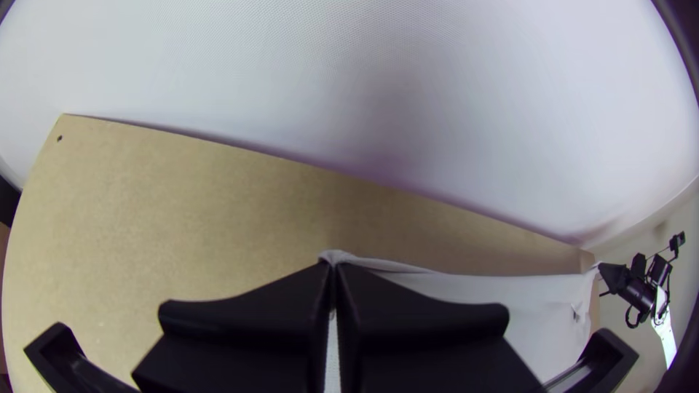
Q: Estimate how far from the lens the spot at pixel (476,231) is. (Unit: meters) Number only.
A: 0.232
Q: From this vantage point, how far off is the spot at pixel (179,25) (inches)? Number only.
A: 3.5
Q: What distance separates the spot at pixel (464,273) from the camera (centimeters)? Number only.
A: 20.5
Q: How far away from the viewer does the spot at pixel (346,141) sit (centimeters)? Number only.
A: 18.1
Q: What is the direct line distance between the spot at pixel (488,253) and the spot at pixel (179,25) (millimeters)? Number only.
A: 317
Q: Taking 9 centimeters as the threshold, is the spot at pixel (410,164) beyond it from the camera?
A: Yes
